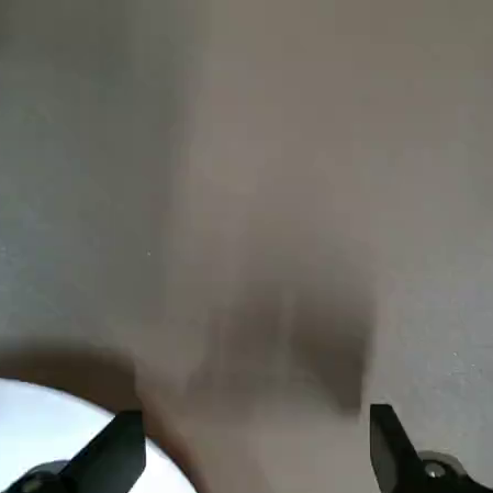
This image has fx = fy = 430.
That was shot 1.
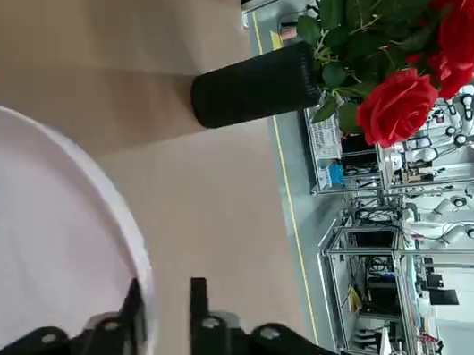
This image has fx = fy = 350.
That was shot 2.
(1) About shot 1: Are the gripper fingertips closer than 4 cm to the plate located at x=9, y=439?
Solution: no
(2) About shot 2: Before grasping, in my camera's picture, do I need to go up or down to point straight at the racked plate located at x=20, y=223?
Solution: up
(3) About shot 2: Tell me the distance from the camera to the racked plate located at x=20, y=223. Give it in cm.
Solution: 16.9 cm
